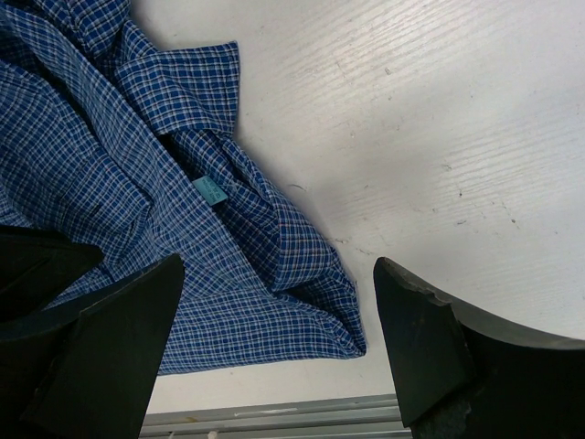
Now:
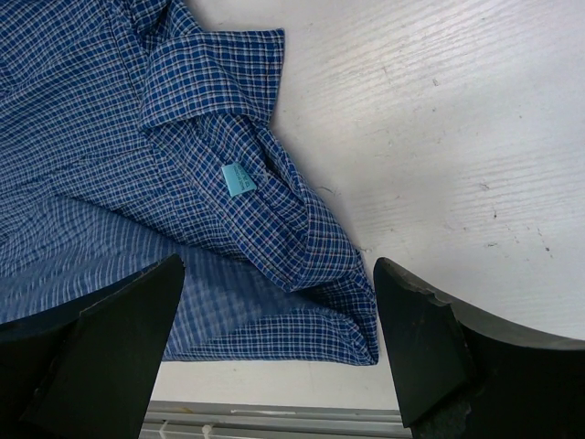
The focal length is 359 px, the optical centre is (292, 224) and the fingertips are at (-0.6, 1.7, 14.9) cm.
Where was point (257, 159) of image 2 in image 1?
[224, 171]
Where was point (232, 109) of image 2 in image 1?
[194, 125]
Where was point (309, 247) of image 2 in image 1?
[282, 250]
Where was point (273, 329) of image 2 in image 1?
[263, 333]
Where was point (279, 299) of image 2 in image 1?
[264, 303]
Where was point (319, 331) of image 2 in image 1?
[308, 330]
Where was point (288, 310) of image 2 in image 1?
[275, 313]
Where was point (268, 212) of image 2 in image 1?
[242, 220]
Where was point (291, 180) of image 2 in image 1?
[259, 188]
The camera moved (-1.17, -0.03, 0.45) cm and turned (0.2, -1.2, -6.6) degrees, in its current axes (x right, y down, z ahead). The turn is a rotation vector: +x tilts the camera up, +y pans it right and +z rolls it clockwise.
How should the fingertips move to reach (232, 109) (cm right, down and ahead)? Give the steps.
Match in image 1: (194, 125)
Lens distortion: too large to triangulate
Estimated depth ≈ 20.9 cm
Right of the camera = (x − centre x) × depth / focal length = (232 − 292) × 20.9 / 359 = -3.5 cm
Down from the camera = (y − centre y) × depth / focal length = (109 − 224) × 20.9 / 359 = -6.7 cm
Offset = (right, down, depth) − fingertips = (-3.5, -6.7, 20.9) − (-0.6, 1.7, 14.9) = (-2.9, -8.4, 6.0) cm
If I closed now, would that point be between the fingertips? no
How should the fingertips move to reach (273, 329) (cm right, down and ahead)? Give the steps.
Match in image 1: (263, 333)
Lens distortion: small
Corrected for the turn = (263, 333) rotated by (-0.2, 1.2, 6.6) degrees = (258, 331)
Shift in x = 258 − 273 = -15 px
Pixels from centre = 258 − 292 = -34 px
Depth = (focal length × move right − pixels from centre × move ahead) / shift = (359 × (-1.17) − (-34) × 0.45) / (-15) = (-420.03 − (-15.3)) / (-15) = -404.73 / (-15) = 27.0 cm
Right of the camera = (x − centre x) × depth / focal length = (273 − 292) × 27.0 / 359 = -1.4 cm
Down from the camera = (y − centre y) × depth / focal length = (329 − 224) × 27.0 / 359 = 7.9 cm
Offset = (right, down, depth) − fingertips = (-1.4, 7.9, 27.0) − (-0.6, 1.7, 14.9) = (-0.8, 6.2, 12.1) cm
If I closed now, would that point be between the fingertips? no
